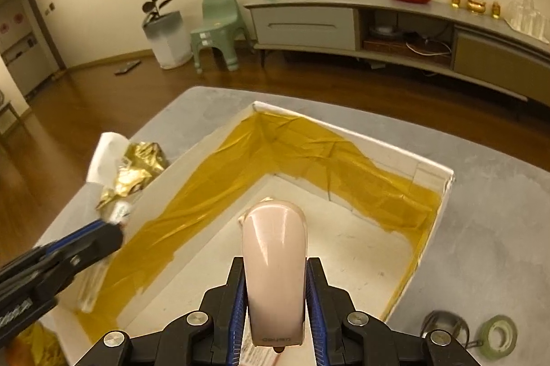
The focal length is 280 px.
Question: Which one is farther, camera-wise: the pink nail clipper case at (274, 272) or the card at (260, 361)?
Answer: The card

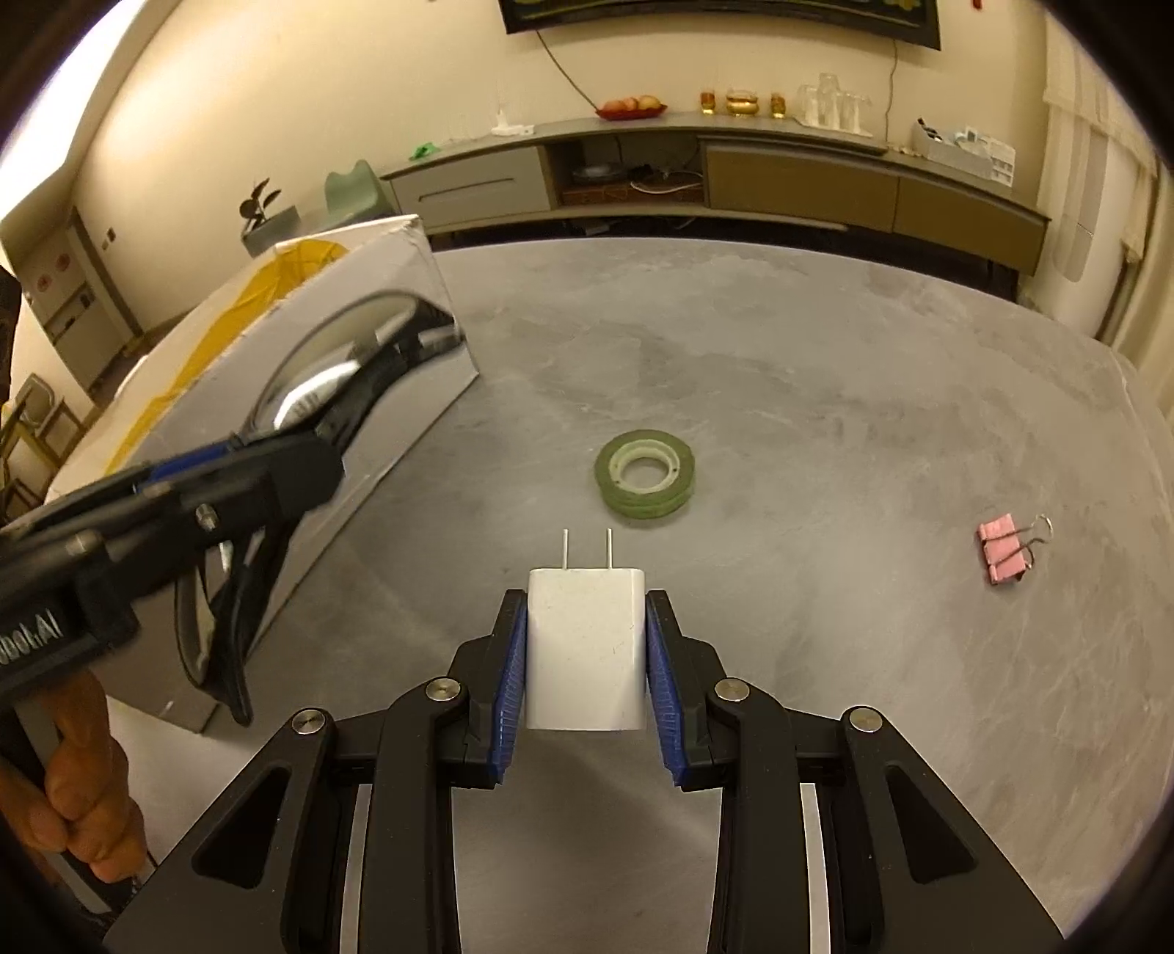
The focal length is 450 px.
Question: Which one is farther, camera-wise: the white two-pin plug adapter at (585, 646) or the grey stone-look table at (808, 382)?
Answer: The grey stone-look table

